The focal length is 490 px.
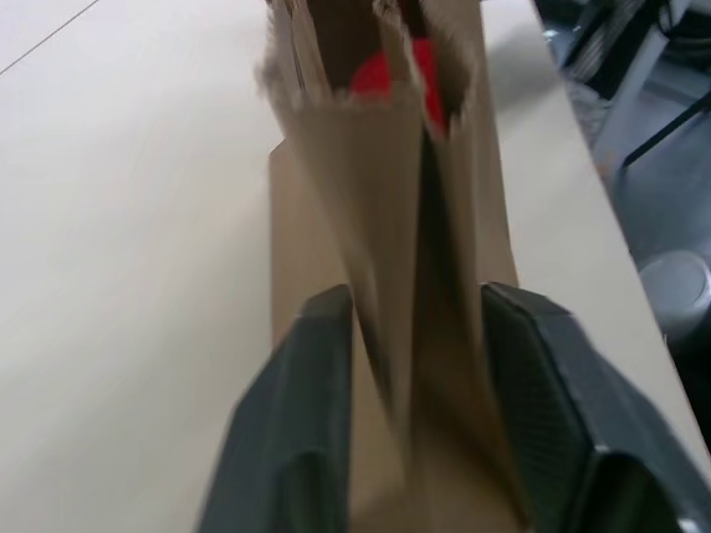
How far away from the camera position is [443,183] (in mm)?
74

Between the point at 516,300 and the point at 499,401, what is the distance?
1.8 centimetres

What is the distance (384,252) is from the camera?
73 millimetres

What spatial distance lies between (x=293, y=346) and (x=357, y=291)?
0.051 ft

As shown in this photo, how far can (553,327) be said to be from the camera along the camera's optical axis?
0.229 ft

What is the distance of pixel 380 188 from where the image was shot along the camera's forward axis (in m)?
0.066

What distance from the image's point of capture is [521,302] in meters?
0.076

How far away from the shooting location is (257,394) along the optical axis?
6.5cm

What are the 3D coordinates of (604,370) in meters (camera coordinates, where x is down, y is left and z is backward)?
(0.014, -0.032, -0.063)

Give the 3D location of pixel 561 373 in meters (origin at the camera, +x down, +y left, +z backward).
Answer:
(0.014, -0.027, -0.063)

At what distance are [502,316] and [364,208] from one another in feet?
0.095

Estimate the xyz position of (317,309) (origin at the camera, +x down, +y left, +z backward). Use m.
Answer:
(0.007, 0.006, -0.076)

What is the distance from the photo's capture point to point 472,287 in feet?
0.274

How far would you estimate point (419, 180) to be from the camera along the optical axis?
75 mm

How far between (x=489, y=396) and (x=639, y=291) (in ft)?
0.669

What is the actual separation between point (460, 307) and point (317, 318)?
28 mm

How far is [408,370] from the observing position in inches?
3.39
